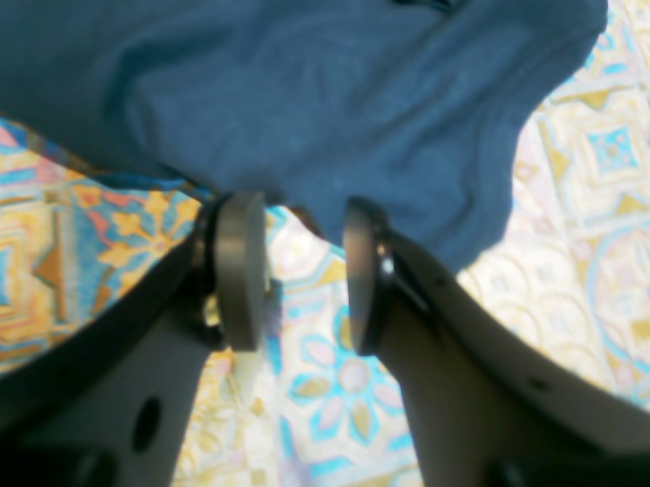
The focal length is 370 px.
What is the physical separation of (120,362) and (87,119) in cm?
16.6

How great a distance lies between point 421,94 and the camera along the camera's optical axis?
21.9cm

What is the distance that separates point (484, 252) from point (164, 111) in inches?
7.48

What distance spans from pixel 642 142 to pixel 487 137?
105mm

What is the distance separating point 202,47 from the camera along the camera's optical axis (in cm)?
19.1

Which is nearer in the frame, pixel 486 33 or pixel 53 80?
pixel 53 80

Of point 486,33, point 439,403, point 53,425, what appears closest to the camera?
point 53,425

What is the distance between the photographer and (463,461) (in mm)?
68

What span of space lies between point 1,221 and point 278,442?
0.594 ft

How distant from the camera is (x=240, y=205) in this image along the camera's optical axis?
0.309 ft

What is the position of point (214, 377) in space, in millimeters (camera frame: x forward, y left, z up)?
(182, 56, -67)

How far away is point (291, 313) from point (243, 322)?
0.10 metres

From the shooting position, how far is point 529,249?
22.1 cm

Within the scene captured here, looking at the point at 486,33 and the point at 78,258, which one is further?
the point at 486,33

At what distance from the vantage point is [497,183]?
221 millimetres

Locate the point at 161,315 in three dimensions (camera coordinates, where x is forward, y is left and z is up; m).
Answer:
(0.070, 0.032, -0.014)

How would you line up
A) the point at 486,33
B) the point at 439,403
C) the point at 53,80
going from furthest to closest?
the point at 486,33 → the point at 53,80 → the point at 439,403

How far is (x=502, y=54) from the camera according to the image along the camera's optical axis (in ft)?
0.75

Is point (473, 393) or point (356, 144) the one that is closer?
point (473, 393)

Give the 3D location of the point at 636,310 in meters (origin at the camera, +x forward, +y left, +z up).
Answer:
(0.225, -0.178, -0.038)

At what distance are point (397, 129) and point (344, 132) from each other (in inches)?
1.17

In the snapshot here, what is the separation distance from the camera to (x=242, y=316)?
0.297 feet

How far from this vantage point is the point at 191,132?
0.623 feet
